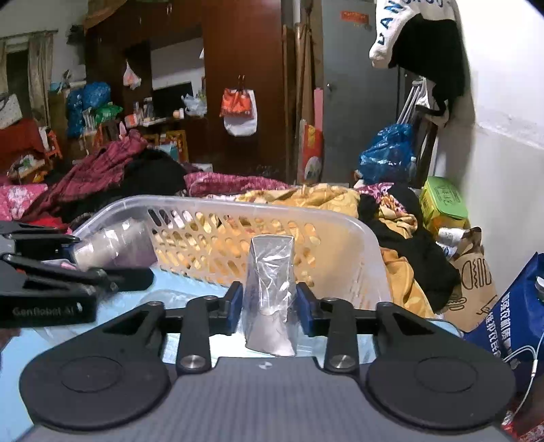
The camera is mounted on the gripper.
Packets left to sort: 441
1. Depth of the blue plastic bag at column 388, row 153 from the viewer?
1230 mm
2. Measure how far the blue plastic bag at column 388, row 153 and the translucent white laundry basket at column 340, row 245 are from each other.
1231 mm
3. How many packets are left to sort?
441 packets
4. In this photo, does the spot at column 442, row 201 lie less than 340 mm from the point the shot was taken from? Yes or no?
no
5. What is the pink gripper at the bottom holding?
The gripper at the bottom is black, not pink, and it's holding a clear plastic packet.
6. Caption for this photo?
Robot gripper holding a plastic packet over a tub
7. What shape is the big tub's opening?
It's a rectangle with rounded corners.
